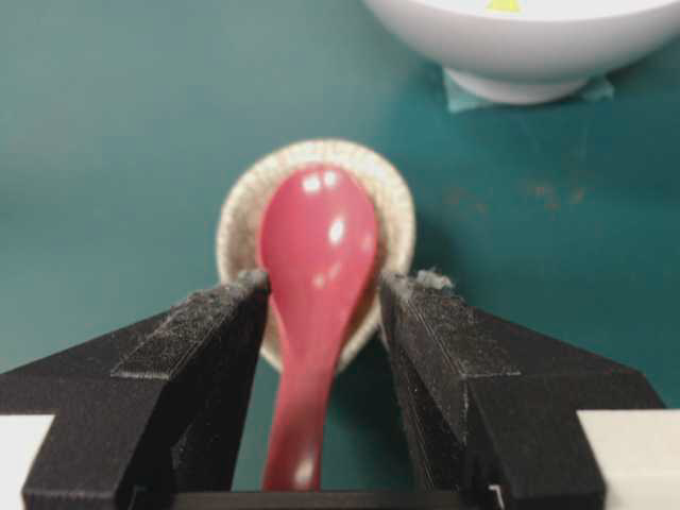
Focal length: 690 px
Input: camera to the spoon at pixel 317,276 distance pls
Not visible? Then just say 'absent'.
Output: The photo places the spoon at pixel 317,276 at a depth of 21.7 centimetres.
